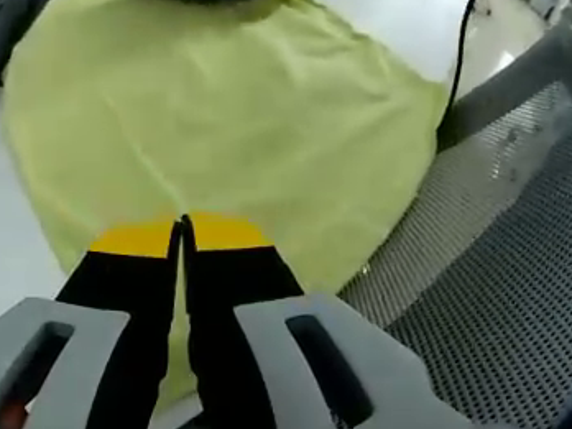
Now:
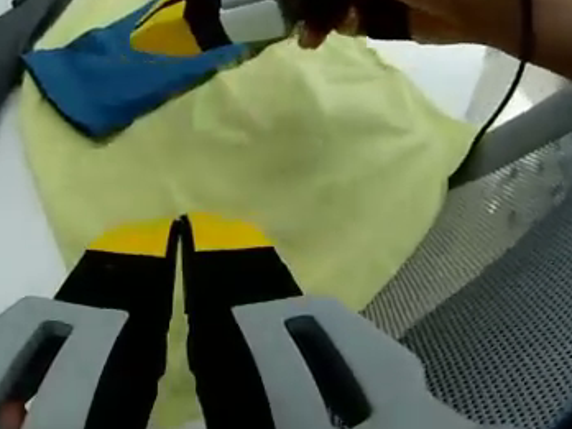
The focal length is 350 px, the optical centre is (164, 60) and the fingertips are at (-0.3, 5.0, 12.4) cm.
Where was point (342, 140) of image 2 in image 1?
[320, 111]
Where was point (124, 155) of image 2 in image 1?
[104, 145]
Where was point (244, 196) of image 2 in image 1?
[225, 175]
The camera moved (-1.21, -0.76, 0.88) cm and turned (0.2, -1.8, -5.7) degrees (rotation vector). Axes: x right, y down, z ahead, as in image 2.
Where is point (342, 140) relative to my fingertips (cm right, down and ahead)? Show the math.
In image 1: (320, 111)
Lens distortion: too large to triangulate
Depth ≈ 24.2 cm
Right of the camera ≈ 13.9 cm
Down from the camera ≈ 6.3 cm
From the fingertips = (right, down, depth) − fingertips = (13.9, 6.3, 24.2) − (-0.3, 5.0, 12.4) = (14.2, 1.3, 11.8) cm
Would closing now pinch that exact spot? no
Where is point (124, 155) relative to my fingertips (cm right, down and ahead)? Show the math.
In image 1: (104, 145)
Lens distortion: small
Corrected for the turn = (104, 145) rotated by (-0.2, 1.8, 5.7) degrees = (107, 140)
Parallax in x = 107 − 124 = -17 px
Pixels from centre = 107 − 164 = -57 px
Depth = (focal length × move right − pixels from centre × move ahead) ÷ parallax = (350 × (-1.21) − (-57) × 0.88) ÷ (-17) = (-423.5 − (-50.16)) ÷ (-17) = -373.34 ÷ (-17) = 22.0 cm
Right of the camera ≈ -2.6 cm
Down from the camera ≈ 6.2 cm
From the fingertips = (right, down, depth) − fingertips = (-2.6, 6.2, 22.0) − (-0.3, 5.0, 12.4) = (-2.3, 1.2, 9.6) cm
Would closing now pinch that exact spot? no
